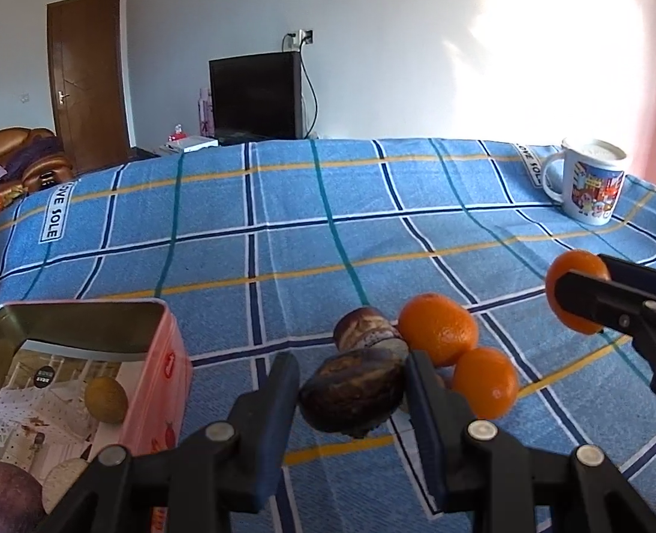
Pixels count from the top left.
Prompt: Out of the printed mug at (593, 188) and the open pink tin box at (80, 319), which one is the farther away?
Response: the printed mug

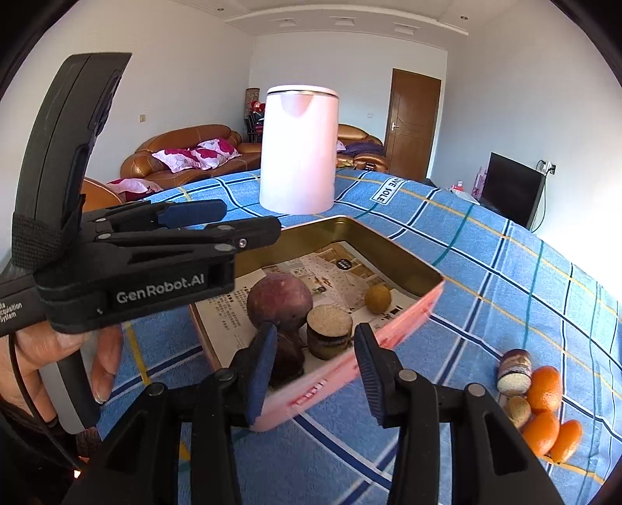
Prompt: Out of the tall pink kettle at (298, 150) and the pink metal tin at (404, 323), which one is the farther away?
Response: the tall pink kettle

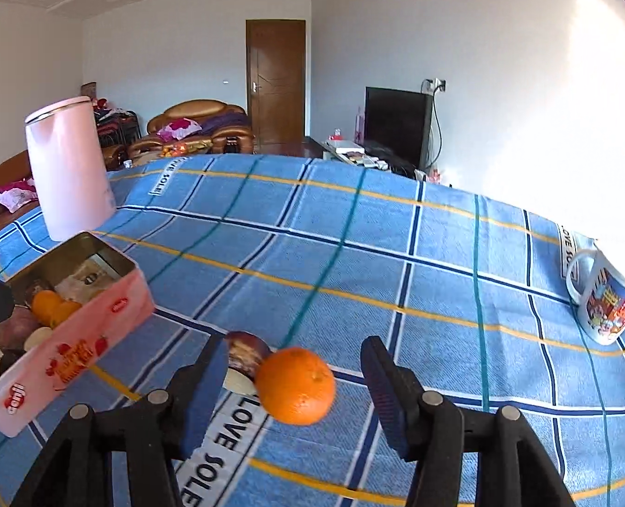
Prompt: Out of the orange at (295, 387) and the dark purple fruit at (246, 352), which one is the farther away?
Response: the dark purple fruit

